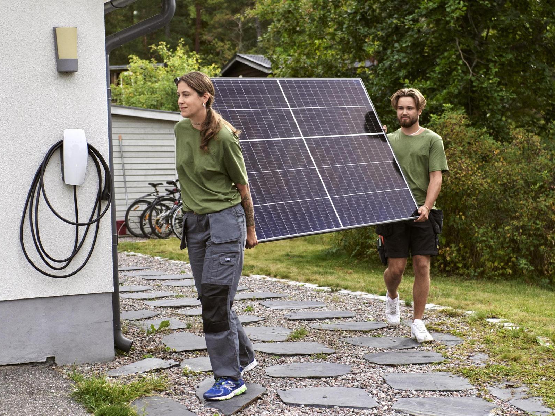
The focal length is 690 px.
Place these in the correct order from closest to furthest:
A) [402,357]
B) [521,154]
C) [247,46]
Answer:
1. [402,357]
2. [521,154]
3. [247,46]

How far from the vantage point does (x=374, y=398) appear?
12.7 feet

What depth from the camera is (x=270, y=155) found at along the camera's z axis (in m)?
4.93

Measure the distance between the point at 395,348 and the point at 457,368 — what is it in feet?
2.07

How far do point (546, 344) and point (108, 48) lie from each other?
382cm

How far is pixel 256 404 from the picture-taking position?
3762 millimetres

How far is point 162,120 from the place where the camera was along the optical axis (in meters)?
15.0

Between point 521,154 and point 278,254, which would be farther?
point 278,254

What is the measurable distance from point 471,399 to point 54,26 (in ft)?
11.0

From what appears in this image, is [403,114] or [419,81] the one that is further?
[419,81]

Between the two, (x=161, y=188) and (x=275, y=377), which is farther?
(x=161, y=188)

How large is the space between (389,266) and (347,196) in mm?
712

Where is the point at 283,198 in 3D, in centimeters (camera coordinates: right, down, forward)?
(4, -6, 467)

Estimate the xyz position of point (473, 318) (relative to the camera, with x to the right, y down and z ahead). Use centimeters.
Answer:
(169, 95, 591)

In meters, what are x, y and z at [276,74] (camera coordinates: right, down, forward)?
(-0.03, -2.87, 14.75)

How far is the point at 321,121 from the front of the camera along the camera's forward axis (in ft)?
18.0

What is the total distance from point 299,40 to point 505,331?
982cm

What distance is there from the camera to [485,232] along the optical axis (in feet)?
27.9

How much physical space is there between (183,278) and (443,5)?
19.4ft

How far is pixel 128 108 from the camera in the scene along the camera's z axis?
14.5 meters

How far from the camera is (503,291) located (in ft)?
25.6

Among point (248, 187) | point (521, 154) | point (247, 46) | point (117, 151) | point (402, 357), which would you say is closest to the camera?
point (248, 187)

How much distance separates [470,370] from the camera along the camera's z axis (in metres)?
4.35
